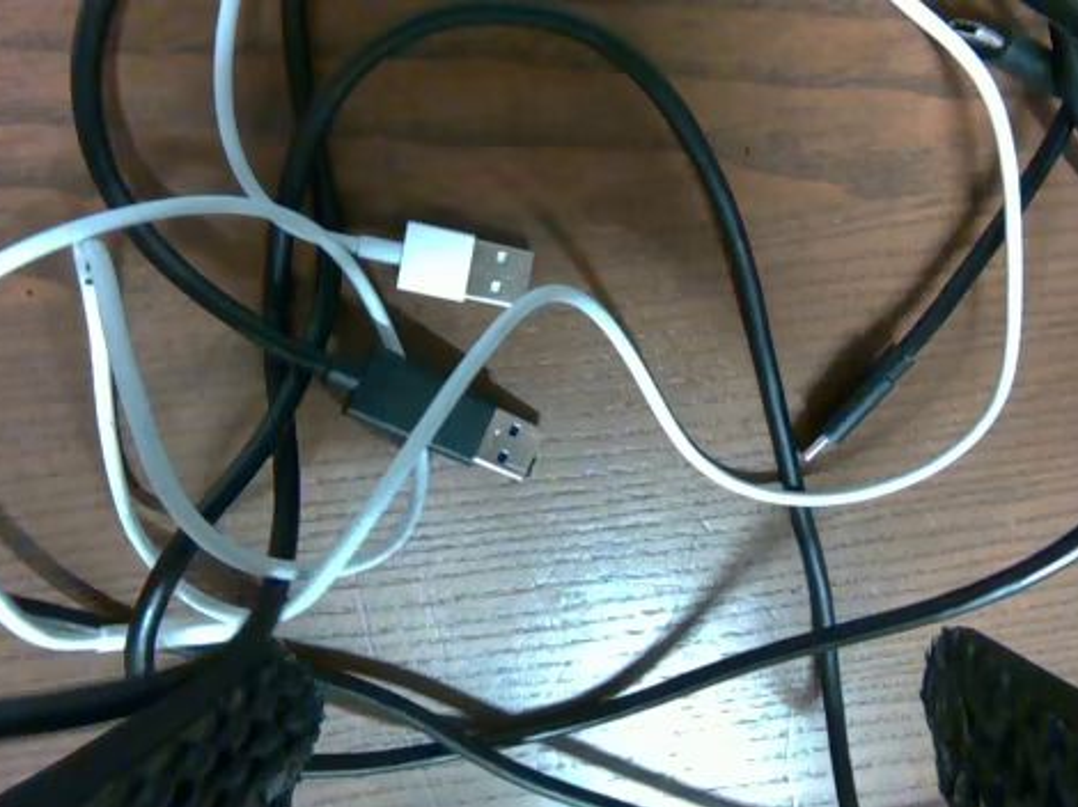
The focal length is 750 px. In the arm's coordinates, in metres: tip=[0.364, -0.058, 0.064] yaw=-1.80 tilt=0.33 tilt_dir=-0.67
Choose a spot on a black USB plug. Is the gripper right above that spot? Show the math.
Black USB plug: pixel (487, 436)
Where the gripper would land: (561, 514)
Offset right in the image ≈ -0.016 m
Offset up in the image ≈ 0.019 m
Image right, in the arm's axes = (cos(yaw), sin(yaw)) = (cos(-1.80), sin(-1.80)) = (-0.227, -0.974)
Image up, in the arm's axes = (-sin(yaw), cos(yaw)) = (0.974, -0.227)
Move = offset right × image right + offset up × image up = -0.016 × (-0.227, -0.974) + 0.019 × (0.974, -0.227) = (0.022, 0.011) m
Goal = tip + move = (0.364, -0.058) + (0.022, 0.011) = (0.386, -0.047) m
Length of the move = √(0.022² + 0.011²) = 0.025 m
Lined up (within 0.02 m)? 0.025 ≥ 0.02, so no
